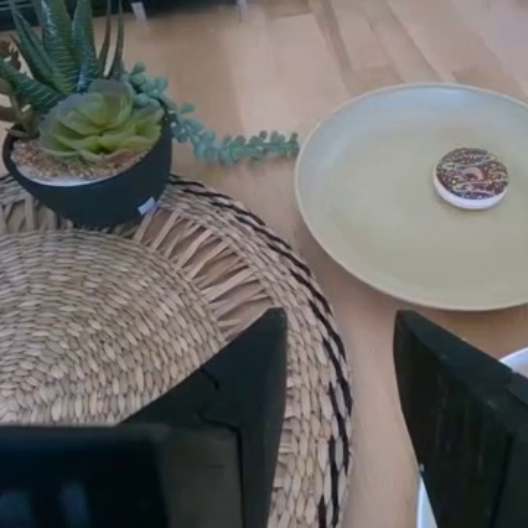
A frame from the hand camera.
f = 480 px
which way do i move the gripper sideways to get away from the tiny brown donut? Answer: left
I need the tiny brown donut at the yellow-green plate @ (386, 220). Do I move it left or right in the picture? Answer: left
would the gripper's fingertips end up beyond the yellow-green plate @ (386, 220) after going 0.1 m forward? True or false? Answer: false
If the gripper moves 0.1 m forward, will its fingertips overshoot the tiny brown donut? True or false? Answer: false
